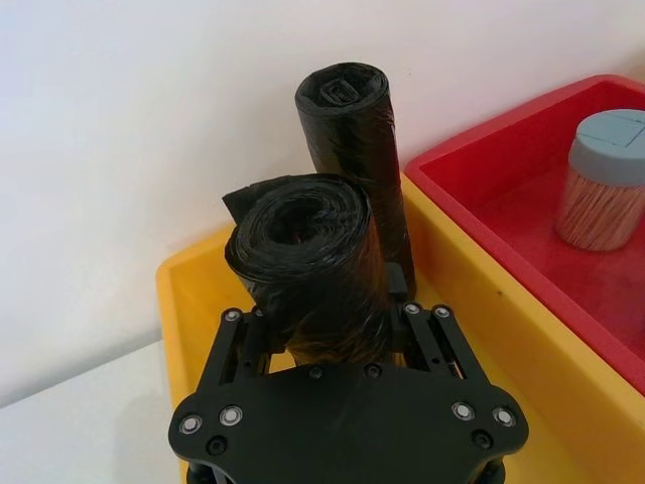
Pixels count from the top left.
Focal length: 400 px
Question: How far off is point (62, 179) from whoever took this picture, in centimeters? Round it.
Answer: About 22cm.

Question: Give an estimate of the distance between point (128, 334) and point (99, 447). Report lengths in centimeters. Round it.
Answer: About 8cm.

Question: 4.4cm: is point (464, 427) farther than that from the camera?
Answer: Yes.

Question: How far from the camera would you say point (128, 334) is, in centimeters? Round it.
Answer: About 31cm.

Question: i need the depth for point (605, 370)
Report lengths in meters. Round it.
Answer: About 0.16m.

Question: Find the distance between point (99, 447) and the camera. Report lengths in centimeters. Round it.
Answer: About 26cm.

